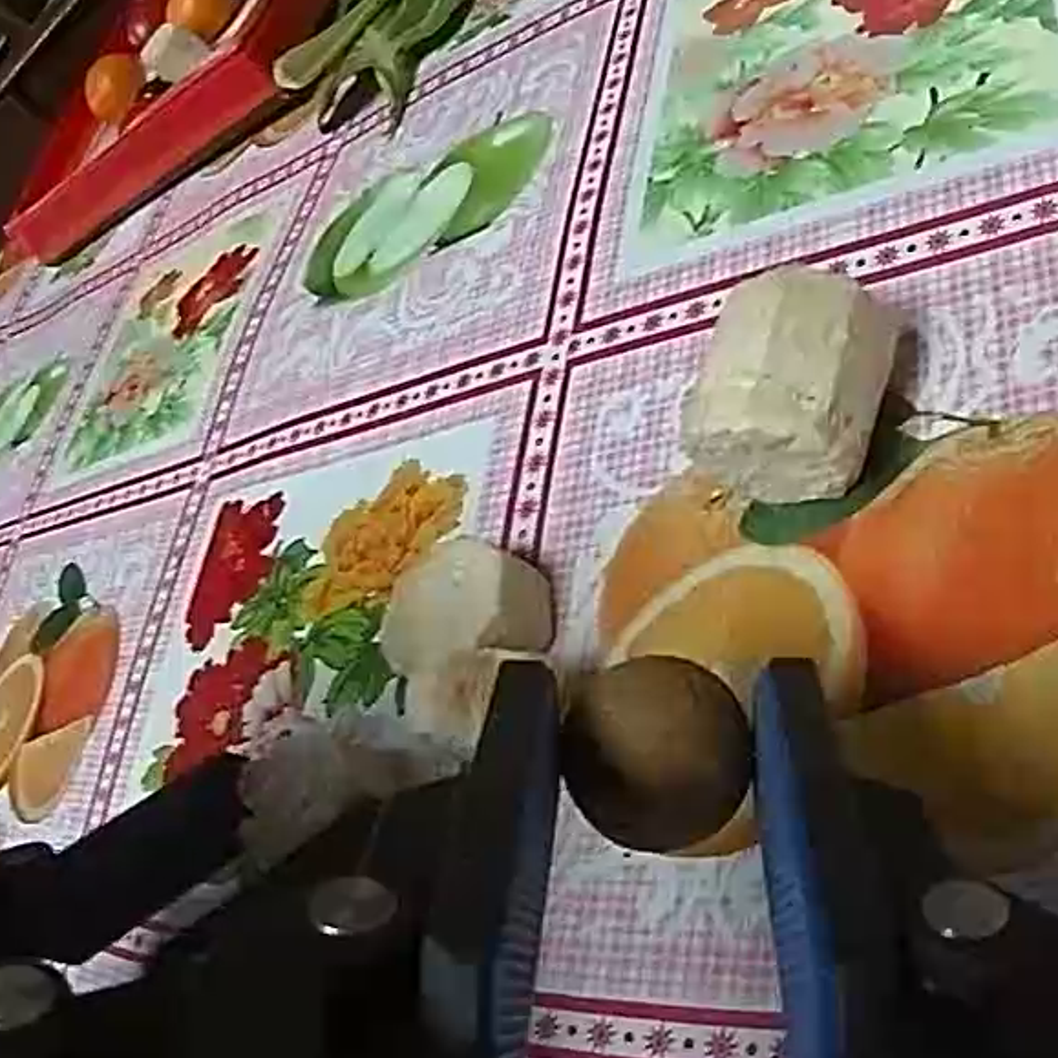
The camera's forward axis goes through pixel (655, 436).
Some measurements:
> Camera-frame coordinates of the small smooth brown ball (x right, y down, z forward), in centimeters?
(0.1, 3.4, 11.4)
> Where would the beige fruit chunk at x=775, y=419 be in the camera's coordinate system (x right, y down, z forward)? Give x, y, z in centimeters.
(1.7, 0.0, 14.8)
